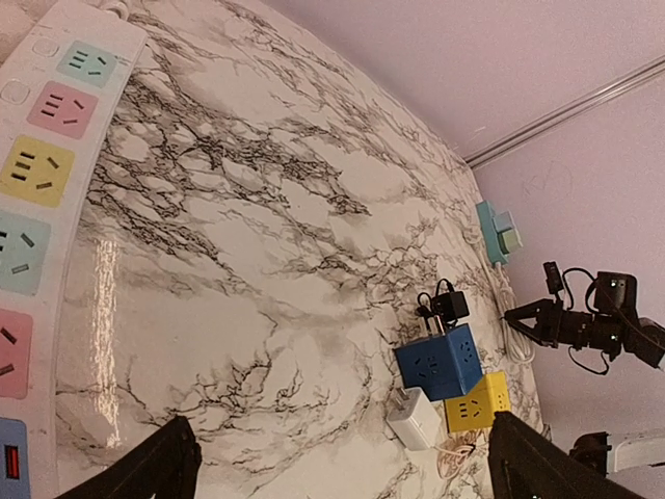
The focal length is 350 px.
After rotating the frame by 180°, which direction from the power strip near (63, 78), left or right, would you look to find the blue cube socket near (442, 364)? left
If this picture were rotated 90 degrees counterclockwise, which of the power strip or the yellow cube socket near (472, 411) would be further left? the power strip
With a barrier placed midway between the blue cube socket near (442, 364) and the power strip, which side of it in the image, right or left, would the arm reach to grab the power strip? left
Taking rightward in the camera view as positive, is the sideways position of the yellow cube socket near (472, 411) minus that of the gripper negative or positive? positive
Where should a highlight box go to cover the yellow cube socket near (472, 411), left or right? right
If the blue cube socket near (442, 364) and the power strip were slid sideways until both sat on one line of sight from the camera, which would be hidden behind the other, the power strip or the blue cube socket near (442, 364)? the blue cube socket
